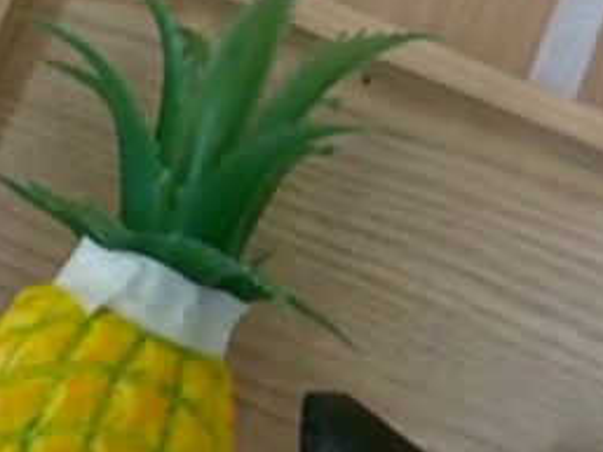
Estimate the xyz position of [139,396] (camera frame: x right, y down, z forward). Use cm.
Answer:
(-2.7, 2.9, 15.3)

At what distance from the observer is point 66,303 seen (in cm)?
15.7

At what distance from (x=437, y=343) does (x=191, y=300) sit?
0.239 ft

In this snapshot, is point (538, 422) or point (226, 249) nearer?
point (226, 249)

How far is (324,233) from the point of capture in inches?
8.41

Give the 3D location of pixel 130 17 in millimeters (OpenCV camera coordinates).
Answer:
(-41, -51, 215)

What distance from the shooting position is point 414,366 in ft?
0.697

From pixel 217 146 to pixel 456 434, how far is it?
0.092 metres

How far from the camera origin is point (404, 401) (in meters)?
0.211

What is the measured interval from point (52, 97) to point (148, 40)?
1.06 inches

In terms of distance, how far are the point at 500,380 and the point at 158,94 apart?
0.101m

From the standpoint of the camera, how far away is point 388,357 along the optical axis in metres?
0.212

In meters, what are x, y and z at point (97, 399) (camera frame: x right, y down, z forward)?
(-0.034, 0.029, 0.150)

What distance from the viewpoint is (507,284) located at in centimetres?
21.6

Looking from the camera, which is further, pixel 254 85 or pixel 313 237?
pixel 313 237

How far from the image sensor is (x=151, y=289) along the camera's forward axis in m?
0.158

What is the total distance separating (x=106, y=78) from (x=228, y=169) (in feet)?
0.094

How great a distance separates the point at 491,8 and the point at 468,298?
0.073 m

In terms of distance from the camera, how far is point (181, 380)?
0.520ft

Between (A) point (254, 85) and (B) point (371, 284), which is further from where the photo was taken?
(B) point (371, 284)

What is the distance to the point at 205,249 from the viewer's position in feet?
0.530
